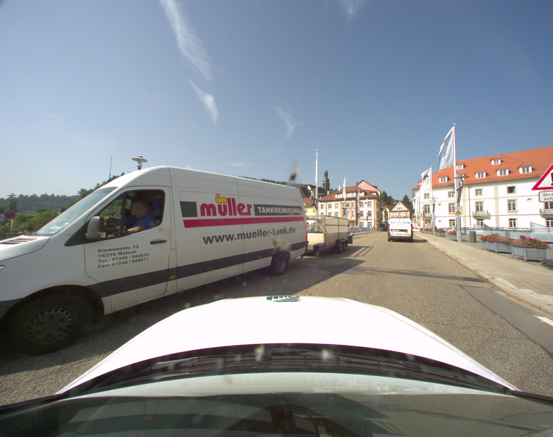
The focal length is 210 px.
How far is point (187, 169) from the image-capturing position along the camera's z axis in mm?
4002

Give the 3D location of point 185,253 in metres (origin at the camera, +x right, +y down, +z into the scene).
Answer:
(-1.71, 0.64, 3.73)

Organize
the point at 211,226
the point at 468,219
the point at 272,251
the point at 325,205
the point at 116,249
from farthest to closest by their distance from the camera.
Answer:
the point at 325,205
the point at 468,219
the point at 272,251
the point at 211,226
the point at 116,249

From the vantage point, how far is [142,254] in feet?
10.5

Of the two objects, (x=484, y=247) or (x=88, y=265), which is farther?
(x=484, y=247)

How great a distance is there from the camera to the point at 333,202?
71815 mm

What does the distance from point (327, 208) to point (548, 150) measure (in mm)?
49665

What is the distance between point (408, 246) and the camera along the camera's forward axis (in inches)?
489

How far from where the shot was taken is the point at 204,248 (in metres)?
4.04

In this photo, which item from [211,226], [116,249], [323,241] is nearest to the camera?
[116,249]

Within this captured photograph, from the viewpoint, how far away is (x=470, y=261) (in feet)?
23.1

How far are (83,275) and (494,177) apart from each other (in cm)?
6229

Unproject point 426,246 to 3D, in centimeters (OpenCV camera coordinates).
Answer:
(911, 178, 1291)

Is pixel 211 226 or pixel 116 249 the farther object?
pixel 211 226

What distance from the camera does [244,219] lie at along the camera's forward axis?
489 cm

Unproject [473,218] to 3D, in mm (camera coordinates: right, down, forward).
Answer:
(41163, 265, 44133)

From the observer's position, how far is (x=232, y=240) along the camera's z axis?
455 centimetres

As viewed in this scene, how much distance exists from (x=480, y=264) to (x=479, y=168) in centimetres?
5702

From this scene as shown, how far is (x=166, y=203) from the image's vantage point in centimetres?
384

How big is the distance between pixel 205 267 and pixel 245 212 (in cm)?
158

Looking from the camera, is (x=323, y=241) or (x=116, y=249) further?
(x=323, y=241)

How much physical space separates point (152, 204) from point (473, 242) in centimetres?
1861

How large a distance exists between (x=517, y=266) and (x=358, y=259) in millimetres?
4390
